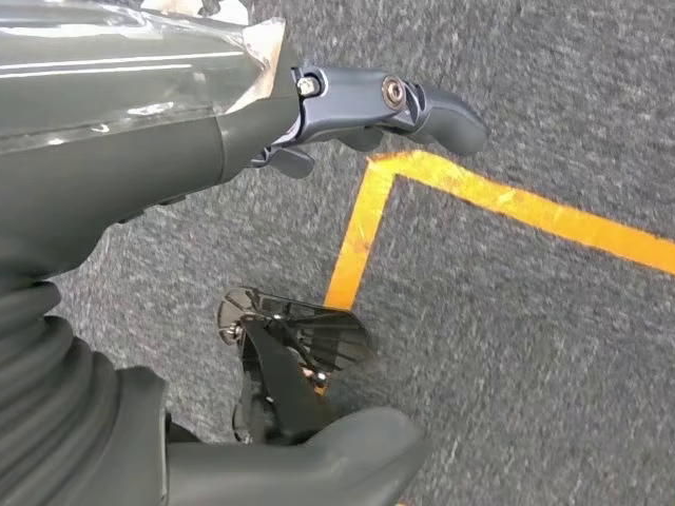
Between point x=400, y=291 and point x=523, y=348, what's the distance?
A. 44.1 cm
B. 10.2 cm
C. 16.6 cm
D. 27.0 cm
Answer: C.
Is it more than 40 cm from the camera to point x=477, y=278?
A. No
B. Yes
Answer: B.
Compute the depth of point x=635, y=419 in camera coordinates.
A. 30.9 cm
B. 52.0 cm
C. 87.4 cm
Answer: B.
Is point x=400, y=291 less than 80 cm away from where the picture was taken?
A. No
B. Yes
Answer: B.
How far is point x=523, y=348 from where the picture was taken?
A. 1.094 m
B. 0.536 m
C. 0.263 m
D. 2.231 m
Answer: B.
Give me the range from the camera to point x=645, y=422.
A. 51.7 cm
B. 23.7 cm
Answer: A.
